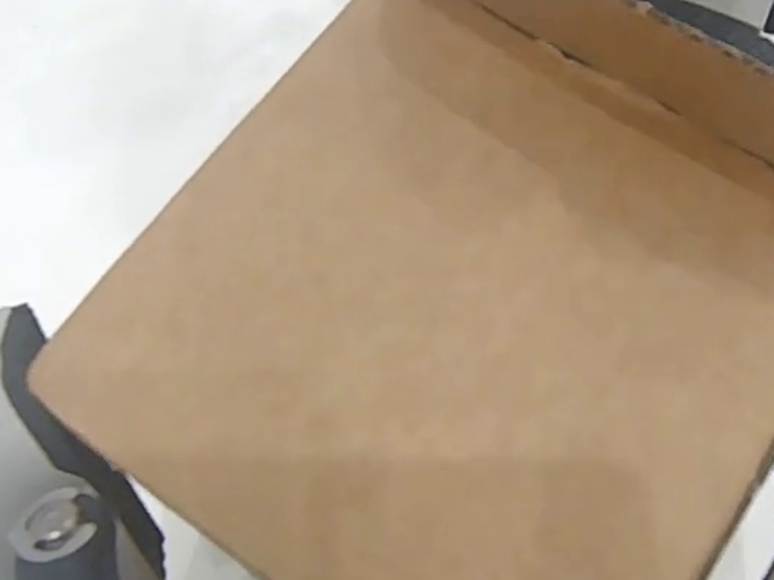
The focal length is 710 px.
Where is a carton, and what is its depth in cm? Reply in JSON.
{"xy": [456, 363], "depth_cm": 9.2}
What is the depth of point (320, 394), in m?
0.089
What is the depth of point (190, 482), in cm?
8.4
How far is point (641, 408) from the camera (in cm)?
9.1
